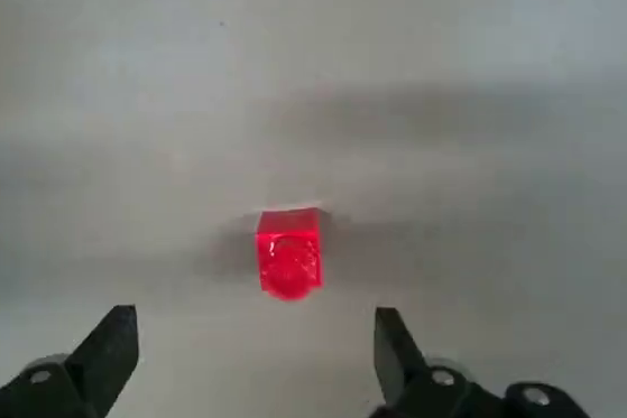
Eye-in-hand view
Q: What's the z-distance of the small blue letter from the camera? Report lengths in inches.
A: no small blue letter in view
Q: Where in the image do you see the red block, and how far from the camera (in inches)?
A: [288, 253], 8.3 in
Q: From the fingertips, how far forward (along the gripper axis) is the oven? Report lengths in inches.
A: not in the image
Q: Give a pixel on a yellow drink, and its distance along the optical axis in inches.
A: no yellow drink in view
